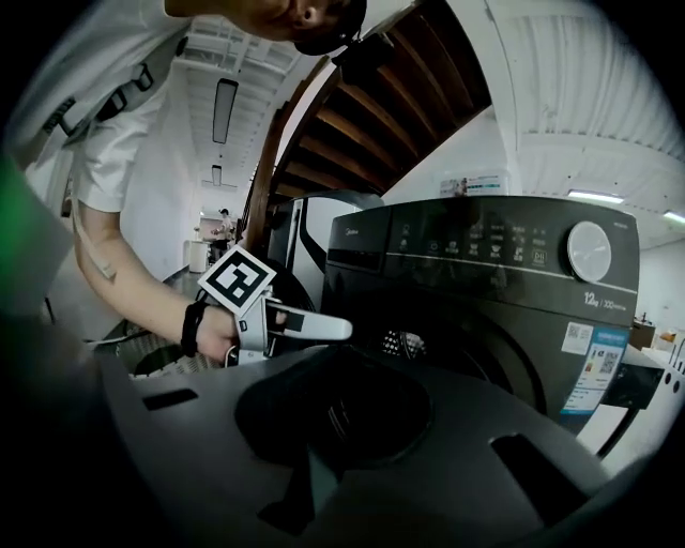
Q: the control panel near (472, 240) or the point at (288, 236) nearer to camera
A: control panel near (472, 240)
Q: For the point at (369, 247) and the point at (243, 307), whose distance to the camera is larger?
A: point at (369, 247)
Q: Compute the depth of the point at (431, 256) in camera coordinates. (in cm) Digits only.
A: 20.4
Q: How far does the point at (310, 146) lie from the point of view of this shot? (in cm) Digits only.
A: 114.9
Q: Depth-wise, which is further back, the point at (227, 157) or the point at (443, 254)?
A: point at (227, 157)
